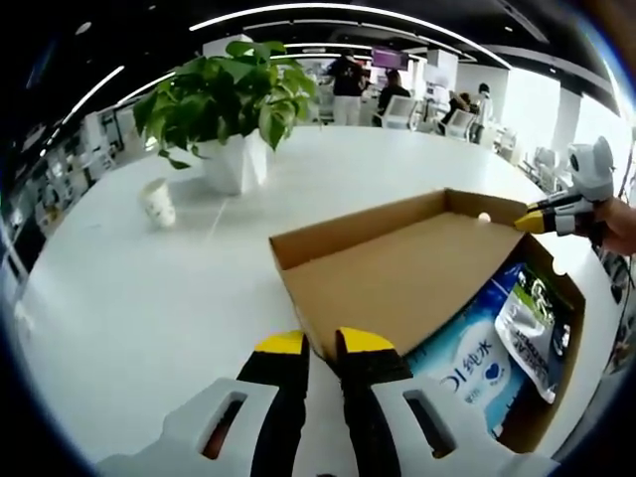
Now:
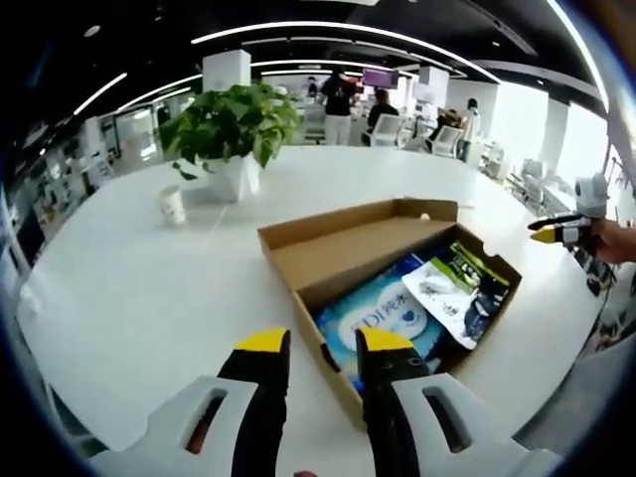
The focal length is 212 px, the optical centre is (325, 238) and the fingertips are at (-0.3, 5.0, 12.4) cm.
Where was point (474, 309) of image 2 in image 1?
[553, 350]
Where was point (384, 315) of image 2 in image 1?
[465, 375]
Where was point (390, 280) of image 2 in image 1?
[470, 320]
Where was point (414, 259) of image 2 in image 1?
[497, 289]
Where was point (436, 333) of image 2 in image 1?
[517, 386]
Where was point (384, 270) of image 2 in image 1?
[465, 307]
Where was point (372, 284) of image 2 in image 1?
[451, 328]
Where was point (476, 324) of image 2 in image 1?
[554, 369]
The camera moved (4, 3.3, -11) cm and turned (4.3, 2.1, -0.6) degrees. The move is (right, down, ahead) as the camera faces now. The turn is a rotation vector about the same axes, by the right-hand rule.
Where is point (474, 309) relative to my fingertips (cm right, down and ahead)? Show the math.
In image 1: (553, 350)
Lens distortion: too large to triangulate
Depth ≈ 19.3 cm
Right of the camera ≈ 17.6 cm
Down from the camera ≈ 8.4 cm
Offset = (right, down, depth) − fingertips = (17.6, 8.4, 19.3) − (-0.3, 5.0, 12.4) = (17.9, 3.4, 6.9) cm
Is that point where the fingertips would close? no
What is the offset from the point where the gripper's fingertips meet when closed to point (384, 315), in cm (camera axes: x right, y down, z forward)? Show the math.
In image 1: (465, 375)
Lens distortion: too large to triangulate
Depth ≈ 21.9 cm
Right of the camera ≈ 6.6 cm
Down from the camera ≈ 8.6 cm
Offset = (right, down, depth) − fingertips = (6.6, 8.6, 21.9) − (-0.3, 5.0, 12.4) = (6.9, 3.6, 9.5) cm
Is that point where the fingertips would close? no
